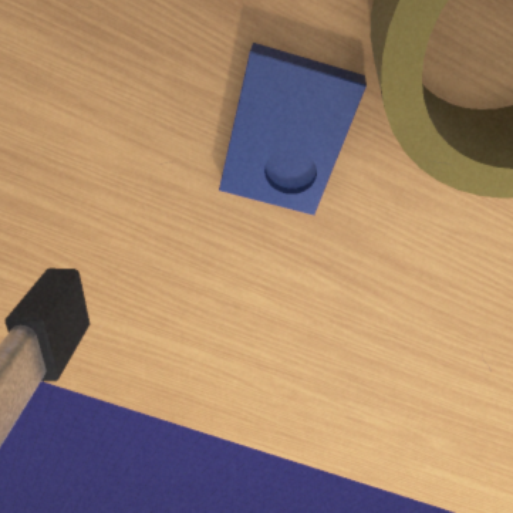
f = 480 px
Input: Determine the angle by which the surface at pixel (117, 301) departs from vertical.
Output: 90°
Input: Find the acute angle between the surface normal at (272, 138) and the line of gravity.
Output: 0°
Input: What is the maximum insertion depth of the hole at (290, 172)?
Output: 0.005 m
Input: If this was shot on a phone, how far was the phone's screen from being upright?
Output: 47°
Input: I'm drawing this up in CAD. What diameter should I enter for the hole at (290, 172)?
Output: 0.024 m
